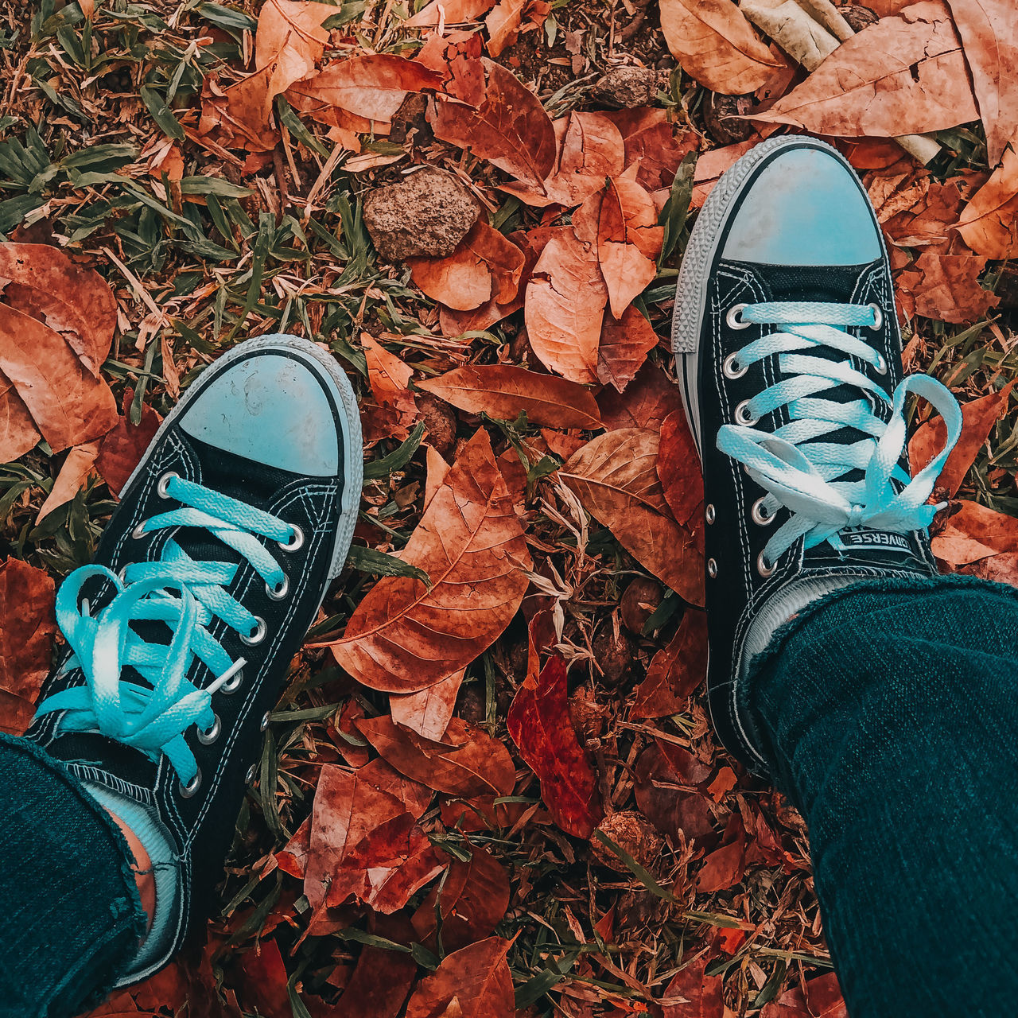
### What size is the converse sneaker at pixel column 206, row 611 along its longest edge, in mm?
about 279 mm

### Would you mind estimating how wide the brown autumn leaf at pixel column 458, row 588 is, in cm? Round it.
about 5 cm

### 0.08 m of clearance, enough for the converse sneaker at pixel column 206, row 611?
no

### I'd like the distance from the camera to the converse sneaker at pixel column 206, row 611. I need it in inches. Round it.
about 18 in

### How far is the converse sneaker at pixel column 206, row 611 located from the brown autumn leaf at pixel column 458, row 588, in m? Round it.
about 0.11 m

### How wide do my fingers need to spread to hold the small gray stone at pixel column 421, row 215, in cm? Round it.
about 4 cm

